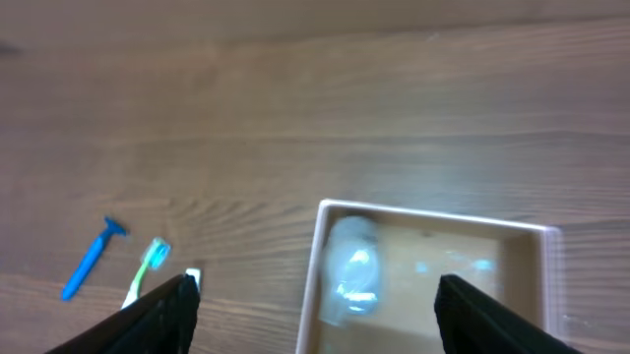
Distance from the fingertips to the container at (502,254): 0.326 m.
